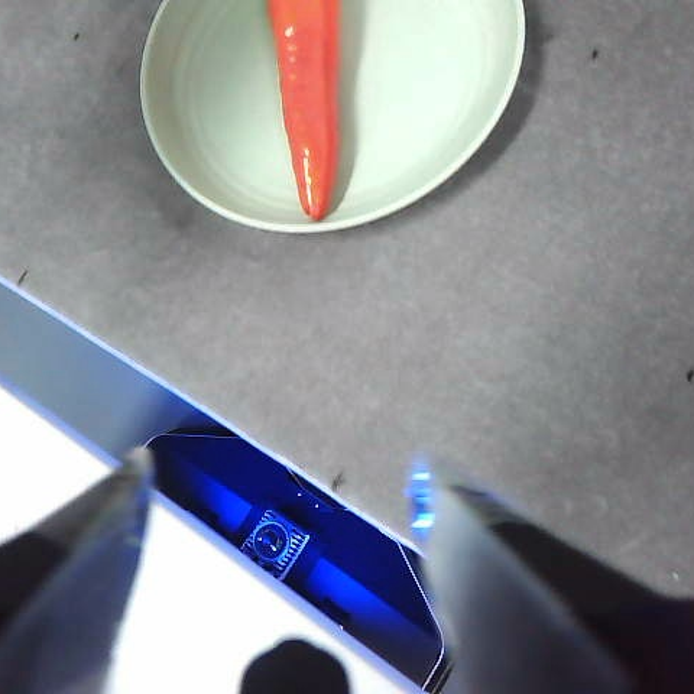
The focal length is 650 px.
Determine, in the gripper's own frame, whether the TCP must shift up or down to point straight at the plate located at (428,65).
Up
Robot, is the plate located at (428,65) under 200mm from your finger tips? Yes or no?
No
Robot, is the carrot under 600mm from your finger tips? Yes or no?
Yes
